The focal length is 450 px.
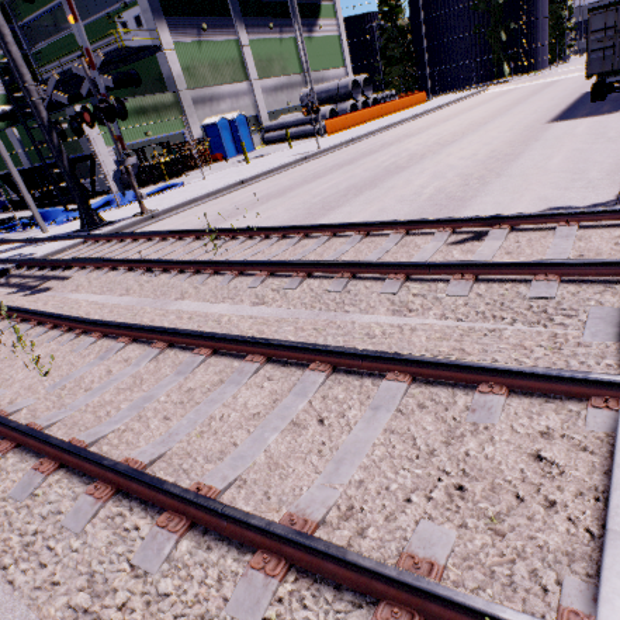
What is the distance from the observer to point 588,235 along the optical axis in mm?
6484

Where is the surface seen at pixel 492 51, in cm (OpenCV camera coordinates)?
(2394, -3333, 5866)

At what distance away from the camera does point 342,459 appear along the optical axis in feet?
11.7

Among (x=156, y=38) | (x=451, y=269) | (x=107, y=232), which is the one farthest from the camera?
(x=156, y=38)

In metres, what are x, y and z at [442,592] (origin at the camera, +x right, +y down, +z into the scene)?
(0.68, 1.45, 2.16)

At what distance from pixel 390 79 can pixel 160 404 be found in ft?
230

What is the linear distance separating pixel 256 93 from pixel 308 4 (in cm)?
1282

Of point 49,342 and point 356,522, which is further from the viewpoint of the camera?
point 49,342

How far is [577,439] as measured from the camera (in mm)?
3068

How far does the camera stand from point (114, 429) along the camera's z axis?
487 cm

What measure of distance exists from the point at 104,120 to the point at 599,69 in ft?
61.6

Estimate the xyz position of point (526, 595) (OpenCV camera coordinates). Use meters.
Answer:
(1.16, 1.53, 2.21)

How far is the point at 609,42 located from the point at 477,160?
8.86 metres

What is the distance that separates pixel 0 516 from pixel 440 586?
3934 mm

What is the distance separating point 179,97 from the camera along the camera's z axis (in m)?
34.3

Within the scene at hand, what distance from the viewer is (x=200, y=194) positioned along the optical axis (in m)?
19.3

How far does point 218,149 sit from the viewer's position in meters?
35.8

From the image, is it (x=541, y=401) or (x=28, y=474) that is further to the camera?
(x=28, y=474)

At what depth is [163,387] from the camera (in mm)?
5452

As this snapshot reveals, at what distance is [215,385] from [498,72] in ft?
224

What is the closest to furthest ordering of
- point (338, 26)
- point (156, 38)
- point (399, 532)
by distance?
point (399, 532)
point (156, 38)
point (338, 26)

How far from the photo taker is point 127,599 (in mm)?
2989
